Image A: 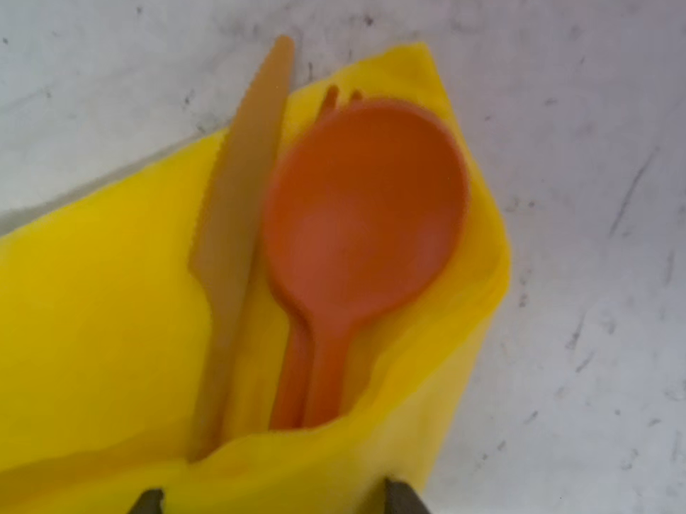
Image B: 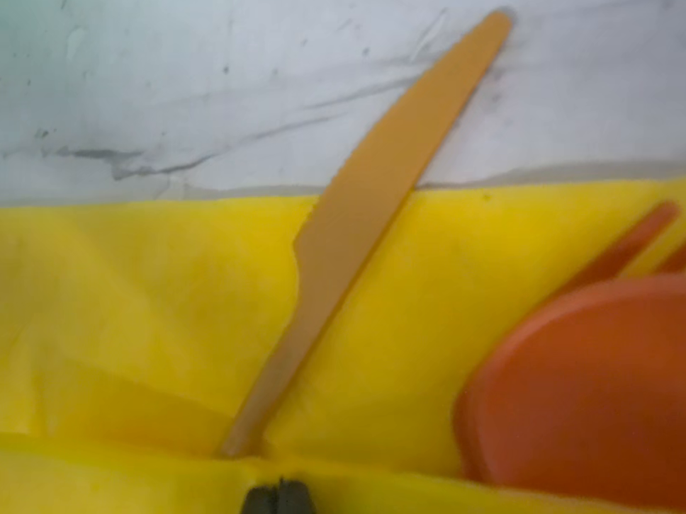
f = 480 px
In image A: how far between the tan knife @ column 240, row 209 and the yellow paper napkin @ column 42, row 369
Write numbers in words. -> Fifty-eight millimetres
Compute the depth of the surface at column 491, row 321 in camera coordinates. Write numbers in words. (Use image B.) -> Eighty-six millimetres
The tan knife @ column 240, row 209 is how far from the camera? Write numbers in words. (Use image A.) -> One hundred six millimetres
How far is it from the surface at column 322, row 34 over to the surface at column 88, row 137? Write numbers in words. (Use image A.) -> Fifty-nine millimetres
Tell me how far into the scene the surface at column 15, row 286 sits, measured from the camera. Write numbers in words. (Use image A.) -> Ninety-nine millimetres
